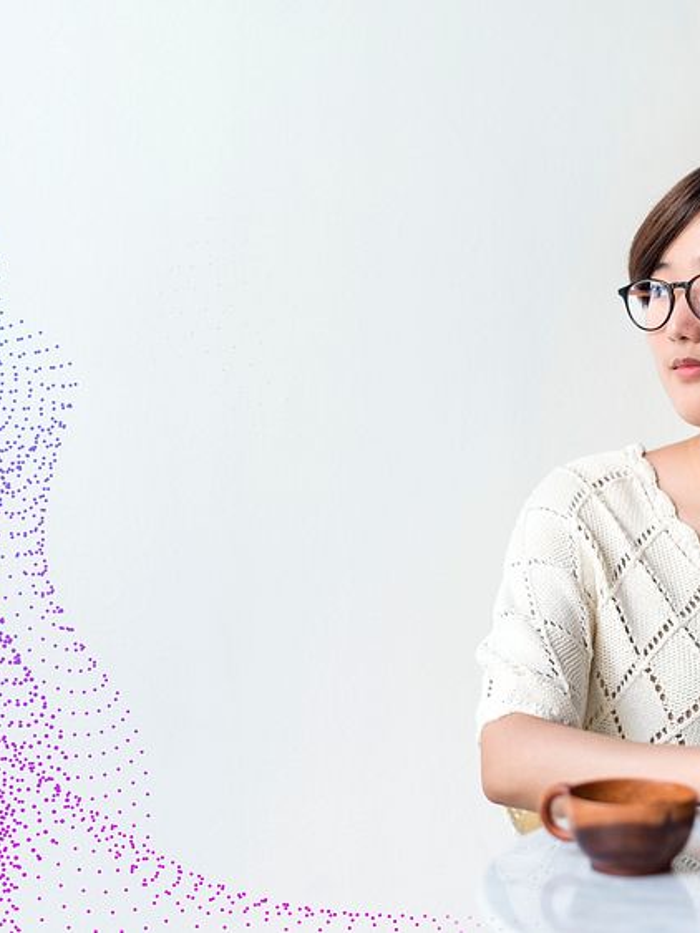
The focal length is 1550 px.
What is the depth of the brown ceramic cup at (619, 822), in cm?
120.3
